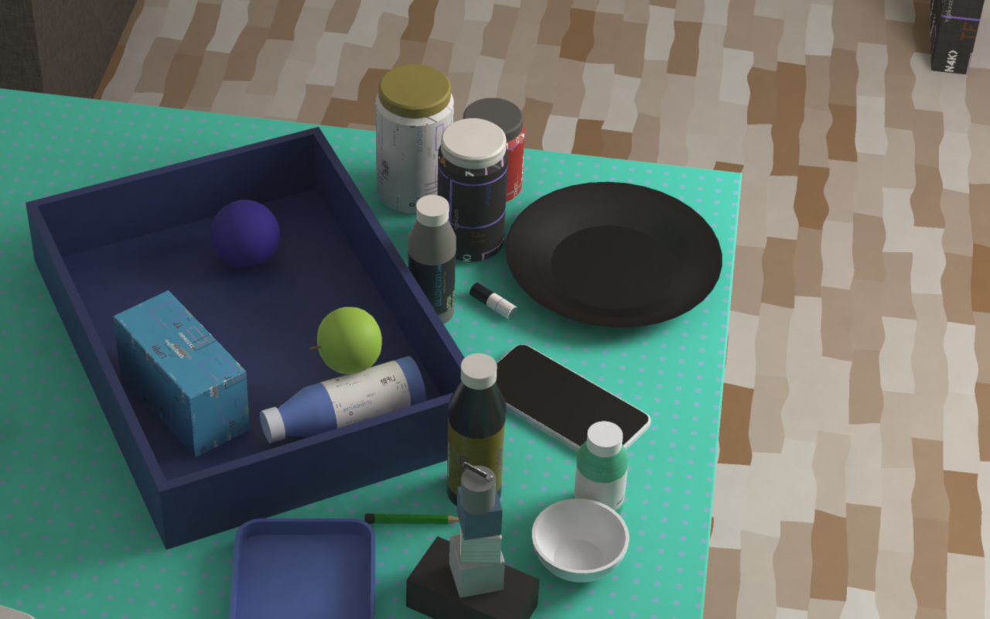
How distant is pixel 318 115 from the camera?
3.420 metres

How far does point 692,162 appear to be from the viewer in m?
3.368

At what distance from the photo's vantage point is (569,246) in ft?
7.058

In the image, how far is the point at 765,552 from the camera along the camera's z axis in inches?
110.21

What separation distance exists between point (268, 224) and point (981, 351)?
4.468 feet

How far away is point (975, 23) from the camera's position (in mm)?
3479

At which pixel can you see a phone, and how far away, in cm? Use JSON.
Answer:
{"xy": [562, 399], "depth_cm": 199.2}

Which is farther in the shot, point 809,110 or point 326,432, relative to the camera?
point 809,110

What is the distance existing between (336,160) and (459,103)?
1.346 meters

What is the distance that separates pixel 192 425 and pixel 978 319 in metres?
1.565

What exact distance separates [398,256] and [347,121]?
1.415 meters

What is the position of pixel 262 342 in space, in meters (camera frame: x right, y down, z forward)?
(-0.219, 0.031, 2.041)

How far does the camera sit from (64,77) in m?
3.256

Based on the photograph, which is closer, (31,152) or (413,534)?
(413,534)

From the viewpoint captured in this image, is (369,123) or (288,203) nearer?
(288,203)

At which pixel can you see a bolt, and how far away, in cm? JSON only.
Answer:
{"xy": [479, 472], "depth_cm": 170.9}

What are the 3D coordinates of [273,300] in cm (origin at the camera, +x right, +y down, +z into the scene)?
(-21.3, -0.9, 208.2)

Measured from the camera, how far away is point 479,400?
1817mm

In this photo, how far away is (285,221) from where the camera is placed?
2166 mm
